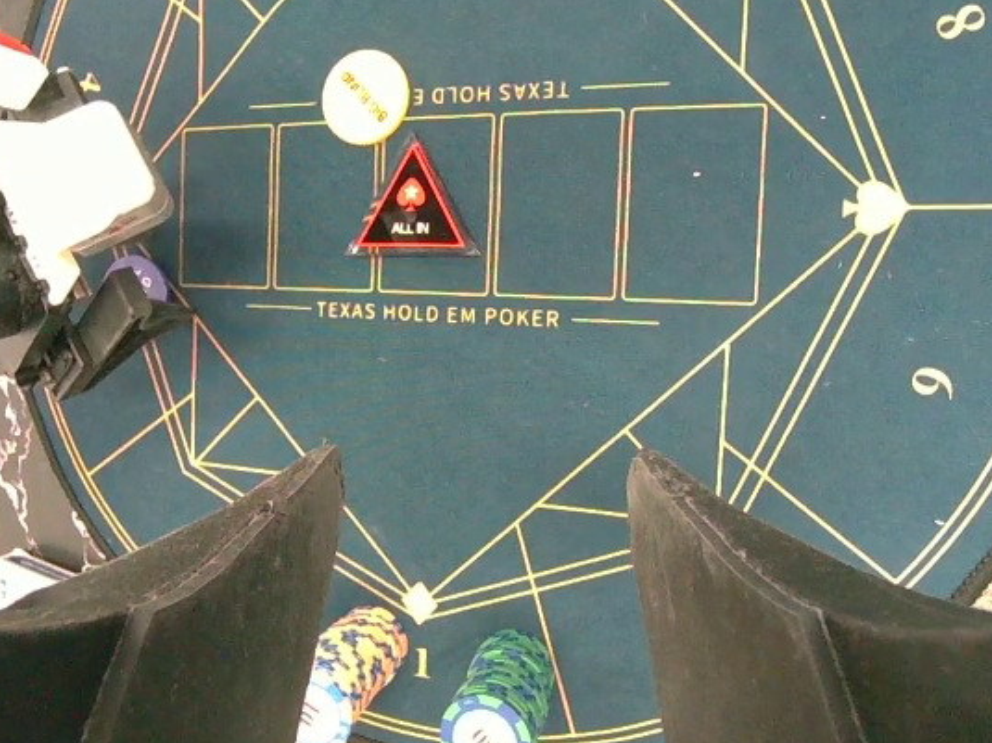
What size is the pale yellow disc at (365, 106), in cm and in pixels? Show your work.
True span ≈ 4.9 cm
Endpoints: (365, 50), (365, 145)
Span in the image = 145 − 50 = 95 px
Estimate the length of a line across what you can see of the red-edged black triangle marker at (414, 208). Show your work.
True span ≈ 6.0 cm
Endpoints: (414, 136), (414, 254)
Span in the image = 254 − 136 = 118 px
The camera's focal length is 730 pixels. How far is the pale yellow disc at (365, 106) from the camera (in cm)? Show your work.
Distance from the camera = focal length × true span / span in the image = 730 × 4.9 / 95 = 37.7 cm
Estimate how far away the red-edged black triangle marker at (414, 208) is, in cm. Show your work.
Distance from the camera = focal length × true span / span in the image = 730 × 6.0 / 118 = 37.1 cm
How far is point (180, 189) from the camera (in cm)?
41.5
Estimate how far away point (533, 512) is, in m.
0.361
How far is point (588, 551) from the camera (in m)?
0.353
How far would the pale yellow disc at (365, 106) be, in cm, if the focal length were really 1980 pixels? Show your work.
Distance from the camera = focal length × true span / span in the image = 1980 × 4.9 / 95 = 102.1 cm
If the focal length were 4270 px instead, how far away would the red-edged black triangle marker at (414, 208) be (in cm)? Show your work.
Distance from the camera = focal length × true span / span in the image = 4270 × 6.0 / 118 = 217.1 cm
